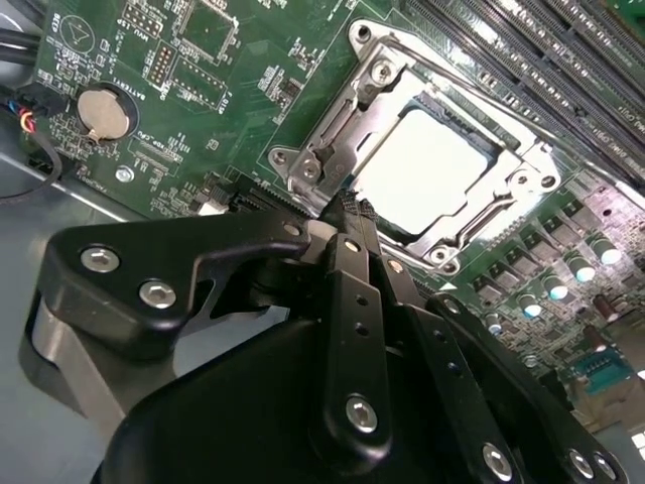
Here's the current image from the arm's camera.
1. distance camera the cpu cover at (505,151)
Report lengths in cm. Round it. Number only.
15
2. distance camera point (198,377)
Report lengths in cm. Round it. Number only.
6
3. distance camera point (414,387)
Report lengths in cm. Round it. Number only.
8
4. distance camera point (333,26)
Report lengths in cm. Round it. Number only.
14
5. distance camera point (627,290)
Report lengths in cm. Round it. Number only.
19
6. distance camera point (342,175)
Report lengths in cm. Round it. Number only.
16
